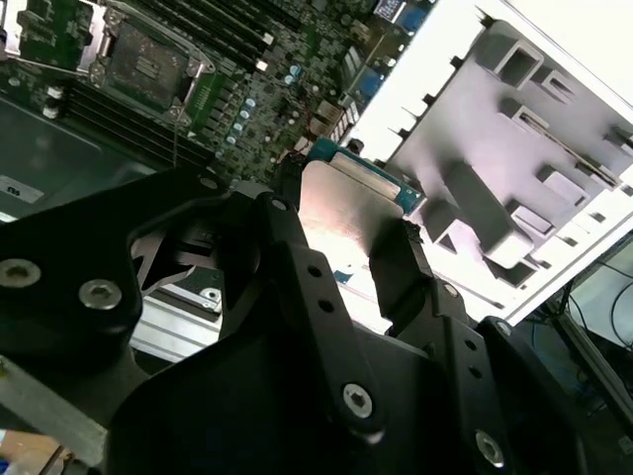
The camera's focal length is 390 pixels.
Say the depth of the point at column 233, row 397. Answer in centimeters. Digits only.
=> 6.2
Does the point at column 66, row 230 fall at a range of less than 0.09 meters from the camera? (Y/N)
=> Y
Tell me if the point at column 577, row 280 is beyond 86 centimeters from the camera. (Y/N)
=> Y
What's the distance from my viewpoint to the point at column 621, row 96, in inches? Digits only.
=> 14.7
